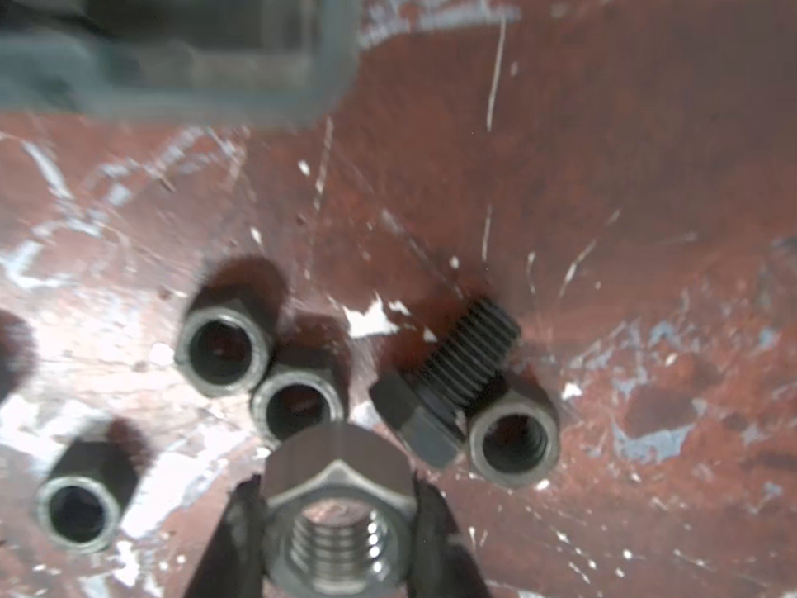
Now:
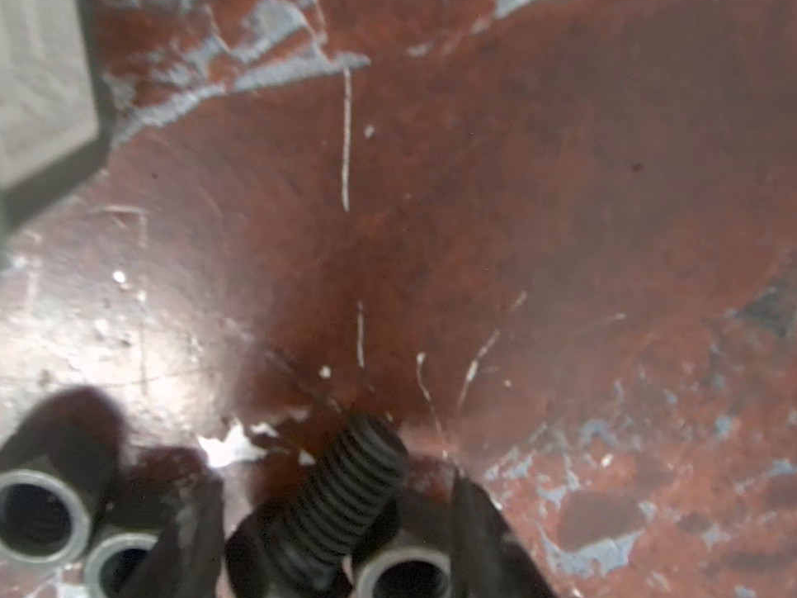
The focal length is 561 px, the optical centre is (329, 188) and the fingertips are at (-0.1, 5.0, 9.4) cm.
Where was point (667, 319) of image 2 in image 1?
[727, 243]
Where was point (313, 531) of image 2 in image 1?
[448, 377]
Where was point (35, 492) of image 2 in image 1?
[224, 331]
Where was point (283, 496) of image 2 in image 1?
[408, 364]
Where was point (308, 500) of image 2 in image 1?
[443, 353]
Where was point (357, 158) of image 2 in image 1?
[502, 90]
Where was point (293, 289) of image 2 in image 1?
[438, 190]
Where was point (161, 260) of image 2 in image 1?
[338, 157]
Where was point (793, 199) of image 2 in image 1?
out of view
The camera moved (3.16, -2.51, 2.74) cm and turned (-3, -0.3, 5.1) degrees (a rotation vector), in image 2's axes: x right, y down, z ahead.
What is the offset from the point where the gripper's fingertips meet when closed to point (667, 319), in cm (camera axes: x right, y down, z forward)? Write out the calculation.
Match in image 1: (727, 243)
Lens distortion: small
With the camera's turn undone = (727, 243) rotated by (3, 0.3, -5.1) degrees = (733, 178)
Parallax in y = 178 − 319 = -141 px
Pixels from centre = 178 − 188 = -10 px
Depth = (focal length × move down − pixels from centre × move ahead) ÷ parallax = (561 × (-2.51) − (-10) × 2.74) ÷ (-141) = (-1408.11 − (-27.4)) ÷ (-141) = -1380.71 ÷ (-141) = 9.8 cm
Right of the camera ≈ 5.9 cm
Down from the camera ≈ 2.1 cm
Offset = (right, down, depth) − fingertips = (5.9, 2.1, 9.8) − (-0.1, 5.0, 9.4) = (6.0, -2.9, 0.4) cm
Between the fingers? no
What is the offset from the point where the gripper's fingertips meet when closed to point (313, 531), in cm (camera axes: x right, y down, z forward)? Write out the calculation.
Match in image 1: (448, 377)
Lens distortion: small
With the camera's turn undone = (448, 377) rotated by (3, 0.3, -5.1) degrees = (464, 334)
Parallax in y = 334 − 531 = -197 px
Pixels from centre = 334 − 188 = 146 px
Depth = (focal length × move down − pixels from centre × move ahead) ÷ parallax = (561 × (-2.51) − 146 × 2.74) ÷ (-197) = (-1408.11 − 400.04) ÷ (-197) = -1808.15 ÷ (-197) = 9.2 cm
Right of the camera ≈ -0.3 cm
Down from the camera ≈ 5.3 cm
Offset = (right, down, depth) − fingertips = (-0.3, 5.3, 9.2) − (-0.1, 5.0, 9.4) = (-0.2, 0.3, -0.2) cm
Between the fingers? yes
